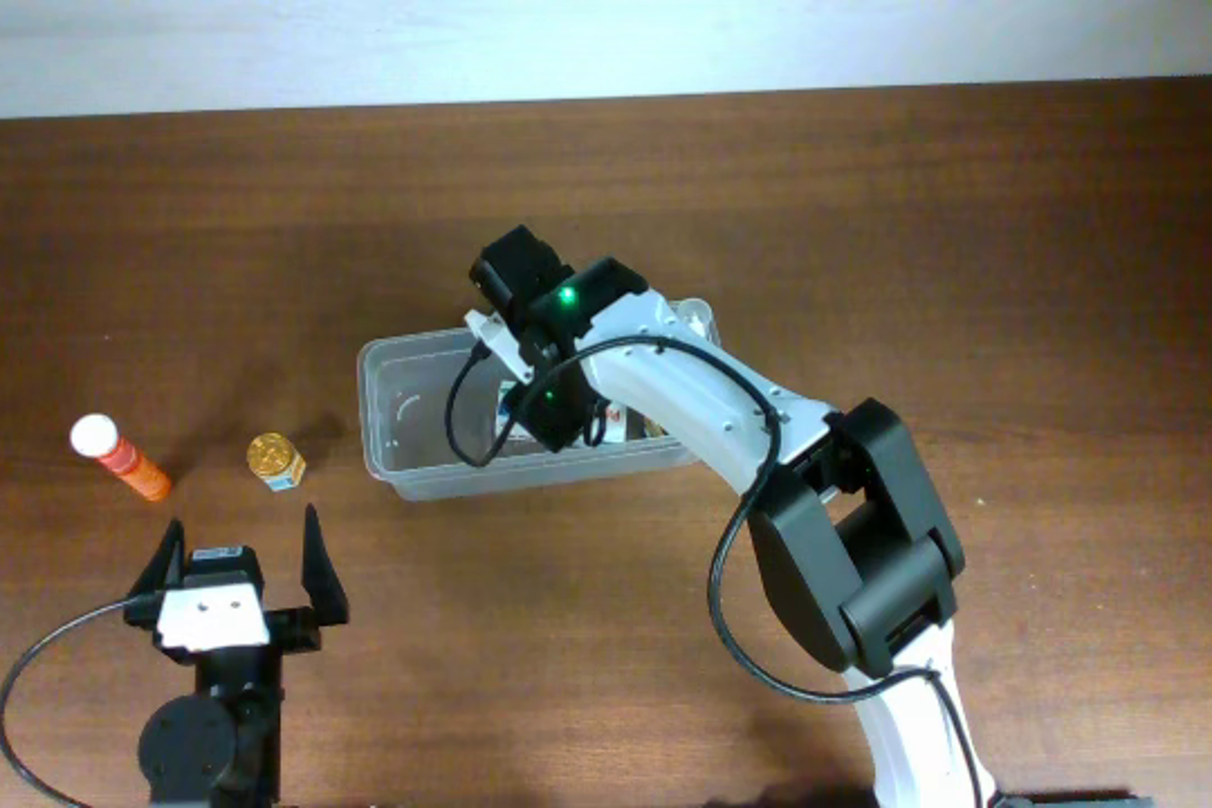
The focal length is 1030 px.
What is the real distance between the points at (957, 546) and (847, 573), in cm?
7.1
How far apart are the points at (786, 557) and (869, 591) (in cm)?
5.3
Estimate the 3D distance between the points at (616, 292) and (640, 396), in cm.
7.1
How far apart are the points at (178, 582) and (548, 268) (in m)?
0.356
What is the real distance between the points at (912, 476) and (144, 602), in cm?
50.4
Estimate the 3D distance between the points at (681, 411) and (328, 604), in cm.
30.2
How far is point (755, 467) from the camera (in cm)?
53.4
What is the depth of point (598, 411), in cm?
83.8
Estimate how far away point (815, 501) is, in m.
0.510
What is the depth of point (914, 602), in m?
0.545
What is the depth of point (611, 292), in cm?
65.7
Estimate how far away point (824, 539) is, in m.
0.515
